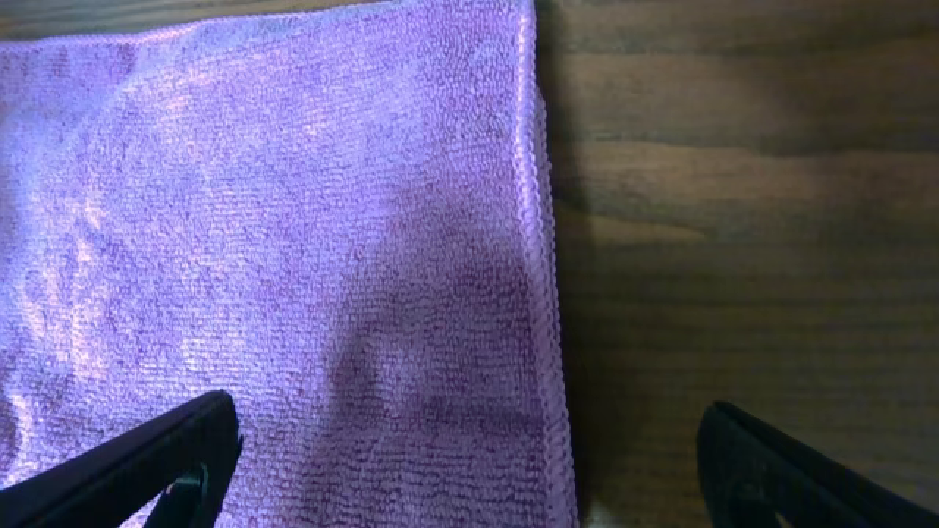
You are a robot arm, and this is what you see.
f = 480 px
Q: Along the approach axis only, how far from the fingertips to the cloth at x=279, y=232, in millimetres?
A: 60 millimetres
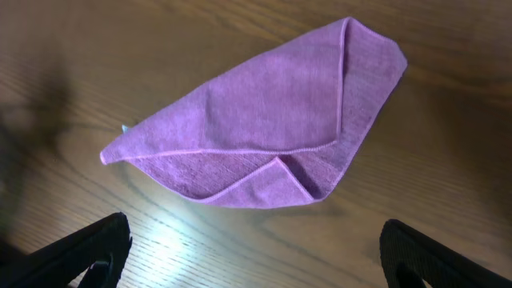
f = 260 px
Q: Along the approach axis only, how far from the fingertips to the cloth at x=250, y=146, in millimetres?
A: 216 millimetres
